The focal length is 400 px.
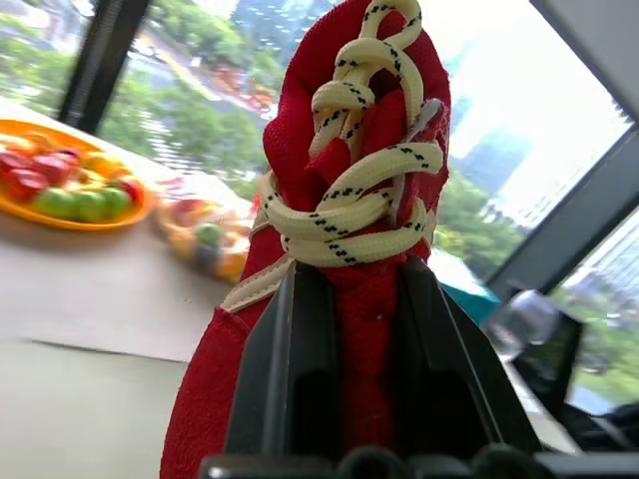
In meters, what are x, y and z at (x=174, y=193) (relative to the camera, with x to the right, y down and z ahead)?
(-0.191, -0.065, 0.518)

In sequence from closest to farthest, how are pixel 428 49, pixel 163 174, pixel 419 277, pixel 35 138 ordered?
1. pixel 419 277
2. pixel 428 49
3. pixel 35 138
4. pixel 163 174

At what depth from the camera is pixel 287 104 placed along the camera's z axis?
0.100 metres

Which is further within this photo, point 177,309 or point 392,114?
point 177,309

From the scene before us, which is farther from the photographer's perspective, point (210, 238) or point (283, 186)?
point (210, 238)

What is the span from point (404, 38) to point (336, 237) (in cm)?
5.1

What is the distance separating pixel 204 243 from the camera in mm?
456

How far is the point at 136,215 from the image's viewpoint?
1.508 feet

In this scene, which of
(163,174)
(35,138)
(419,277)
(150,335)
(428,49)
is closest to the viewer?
(419,277)

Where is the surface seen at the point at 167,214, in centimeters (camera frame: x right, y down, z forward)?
(-18.6, -3.5, 48.1)

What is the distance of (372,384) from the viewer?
6.9 centimetres

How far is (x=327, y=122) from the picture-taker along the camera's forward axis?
0.086 meters

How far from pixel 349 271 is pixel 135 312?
33.7cm

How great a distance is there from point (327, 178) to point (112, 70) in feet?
4.104

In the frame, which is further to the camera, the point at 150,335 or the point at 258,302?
the point at 150,335

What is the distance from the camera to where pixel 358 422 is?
0.068 m

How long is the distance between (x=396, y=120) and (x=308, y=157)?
21 millimetres

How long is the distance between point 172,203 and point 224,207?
0.210 feet

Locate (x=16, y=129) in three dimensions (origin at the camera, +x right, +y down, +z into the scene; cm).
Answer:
(-35.6, -13.4, 45.8)

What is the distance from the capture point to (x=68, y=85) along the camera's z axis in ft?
3.536

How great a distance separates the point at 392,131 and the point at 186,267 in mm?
407

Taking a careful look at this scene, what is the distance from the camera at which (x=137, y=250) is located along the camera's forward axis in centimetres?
42.7

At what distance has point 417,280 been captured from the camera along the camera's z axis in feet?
0.240
